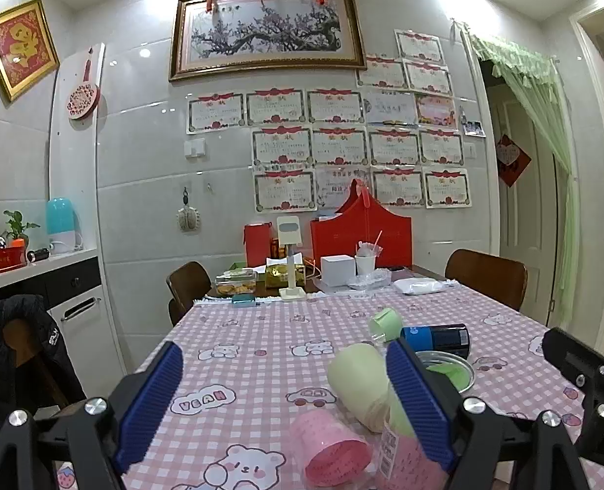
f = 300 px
- What's the distance from my viewpoint to pixel (297,9), in feet? Reply in plain English.
- Somewhere near 4.1 ft.
- Depth reading at pixel (141,256), in feet? Reply in plain English.
- It's roughly 4.4 ft from the lens.
- If you measured from the camera, would pixel (355,305) or pixel (203,376) be closer? Reply in plain English.
- Pixel (203,376) is in front.
- Need depth of pixel (95,315) from the camera. Report lengths in feet. Reply in plain English.
- Depth: 4.0 ft.
- the depth at pixel (109,252), in feet? Reply in plain English.
- It's about 4.4 ft away.
